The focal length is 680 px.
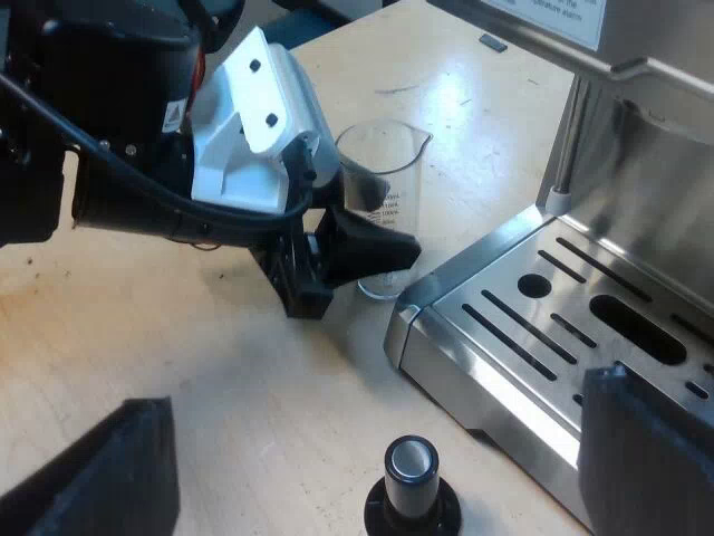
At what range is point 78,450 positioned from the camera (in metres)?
0.086

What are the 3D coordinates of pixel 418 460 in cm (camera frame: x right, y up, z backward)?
(2.3, -8.1, -30.8)

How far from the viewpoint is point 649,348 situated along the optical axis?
360 mm

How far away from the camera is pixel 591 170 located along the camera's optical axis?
384 mm

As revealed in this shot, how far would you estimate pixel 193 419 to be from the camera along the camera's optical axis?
411mm

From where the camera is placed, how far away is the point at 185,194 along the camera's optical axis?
338 millimetres

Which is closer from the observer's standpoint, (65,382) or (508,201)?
(65,382)

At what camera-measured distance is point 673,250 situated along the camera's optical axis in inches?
14.68

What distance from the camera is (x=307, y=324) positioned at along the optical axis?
0.454 m

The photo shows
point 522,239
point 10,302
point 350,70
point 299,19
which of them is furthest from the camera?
point 299,19

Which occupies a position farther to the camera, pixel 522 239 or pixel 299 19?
pixel 299 19

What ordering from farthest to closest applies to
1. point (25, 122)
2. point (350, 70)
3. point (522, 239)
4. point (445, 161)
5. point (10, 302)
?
point (350, 70)
point (445, 161)
point (10, 302)
point (522, 239)
point (25, 122)

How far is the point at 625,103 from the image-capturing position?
0.345 m

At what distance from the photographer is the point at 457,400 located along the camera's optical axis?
0.377 m

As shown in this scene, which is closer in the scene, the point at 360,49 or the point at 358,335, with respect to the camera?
the point at 358,335

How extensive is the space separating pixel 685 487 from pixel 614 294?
32.0 centimetres

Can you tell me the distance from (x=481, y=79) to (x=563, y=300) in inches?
12.63

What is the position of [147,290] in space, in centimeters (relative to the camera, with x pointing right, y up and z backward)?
(-15.5, -0.7, -48.4)

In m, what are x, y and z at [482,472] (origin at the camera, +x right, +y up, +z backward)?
(0.064, -0.106, -0.377)

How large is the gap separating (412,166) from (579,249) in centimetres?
11.1

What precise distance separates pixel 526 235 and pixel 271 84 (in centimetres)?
18.7

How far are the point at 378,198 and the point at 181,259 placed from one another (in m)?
0.179

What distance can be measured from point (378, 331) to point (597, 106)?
19.0 centimetres
